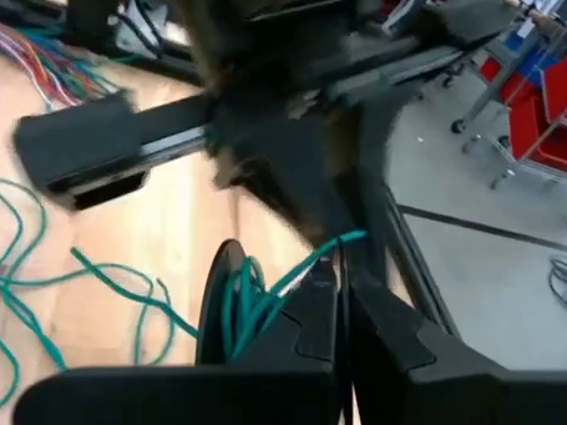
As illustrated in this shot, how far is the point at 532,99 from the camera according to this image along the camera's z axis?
8.832 feet

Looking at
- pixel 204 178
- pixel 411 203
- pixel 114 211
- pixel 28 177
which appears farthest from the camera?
pixel 411 203

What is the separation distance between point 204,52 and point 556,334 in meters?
2.23

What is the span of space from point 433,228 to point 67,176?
2117 millimetres

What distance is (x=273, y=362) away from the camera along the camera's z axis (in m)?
0.06

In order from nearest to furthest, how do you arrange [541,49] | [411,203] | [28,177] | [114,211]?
1. [28,177]
2. [114,211]
3. [411,203]
4. [541,49]

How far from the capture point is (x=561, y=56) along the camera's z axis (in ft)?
8.65

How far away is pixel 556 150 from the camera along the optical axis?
2.67 m

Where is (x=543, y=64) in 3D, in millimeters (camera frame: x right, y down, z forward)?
(1830, -1042, 2721)

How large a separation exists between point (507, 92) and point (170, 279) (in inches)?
132.04

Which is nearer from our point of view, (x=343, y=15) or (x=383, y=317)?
(x=383, y=317)

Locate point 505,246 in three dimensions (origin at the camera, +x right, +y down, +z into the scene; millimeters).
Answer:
(1267, 192, 2230)

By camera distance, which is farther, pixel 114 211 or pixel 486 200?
pixel 486 200

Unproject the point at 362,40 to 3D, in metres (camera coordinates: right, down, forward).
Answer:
(0.030, -0.065, 0.150)

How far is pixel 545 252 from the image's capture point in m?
2.38

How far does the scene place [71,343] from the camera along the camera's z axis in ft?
0.85

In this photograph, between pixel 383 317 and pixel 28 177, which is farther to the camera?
pixel 28 177

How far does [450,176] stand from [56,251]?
2.65 meters

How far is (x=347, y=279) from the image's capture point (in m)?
0.09

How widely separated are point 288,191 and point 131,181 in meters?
0.06

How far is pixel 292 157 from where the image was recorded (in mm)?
138

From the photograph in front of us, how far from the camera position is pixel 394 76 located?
0.15 meters

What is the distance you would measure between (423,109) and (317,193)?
11.613 ft
